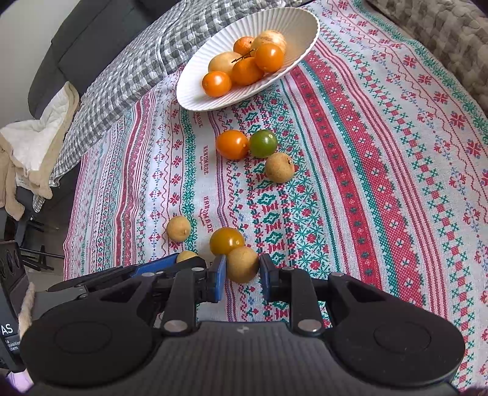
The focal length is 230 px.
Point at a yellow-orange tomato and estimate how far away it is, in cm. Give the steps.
Pixel: (227, 240)
Endpoints: (209, 249), (240, 232)
Size in pixels = √((240 - 209)² + (249 - 232)²) = 35 px
Actual size ≈ 3.0 cm
Distance from the camera = focal length · actual size / size in pixels = 230 · 3.0 / 35 = 19.7 cm
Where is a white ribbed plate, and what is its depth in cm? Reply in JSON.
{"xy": [292, 21], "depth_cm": 22.0}
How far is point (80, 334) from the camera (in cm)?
4.3
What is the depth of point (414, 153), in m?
0.136
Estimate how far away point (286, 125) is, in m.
0.213
